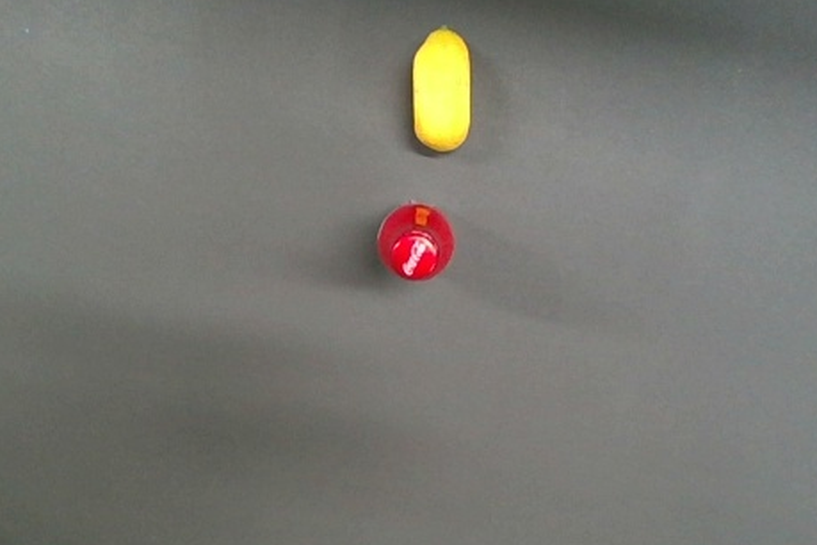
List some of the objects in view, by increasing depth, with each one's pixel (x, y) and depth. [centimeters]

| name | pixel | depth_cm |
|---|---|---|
| red bottle | [415, 241] | 39.0 |
| yellow toy corn | [442, 65] | 48.5 |

